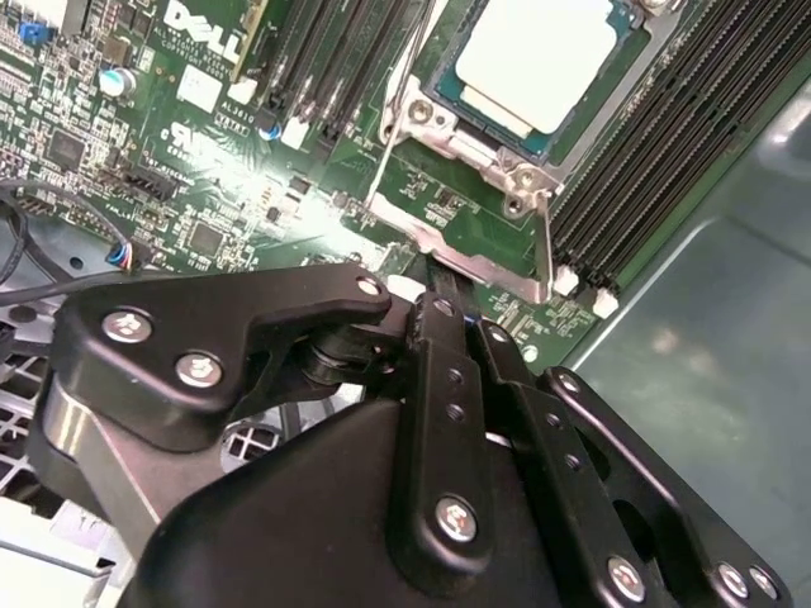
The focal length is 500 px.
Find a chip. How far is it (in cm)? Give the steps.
Position in the image: (66, 151)
Opposite edges: (59, 165), (73, 136)
Apparent size = √((73 − 59)² + (165 − 136)²) = 32 px
Physical size ≈ 1.3 cm
Depth = focal length × physical size ÷ apparent size = 500 × 1.3 ÷ 32 = 20.3 cm
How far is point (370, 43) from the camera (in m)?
0.17
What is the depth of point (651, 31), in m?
0.17
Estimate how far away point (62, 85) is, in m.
0.18
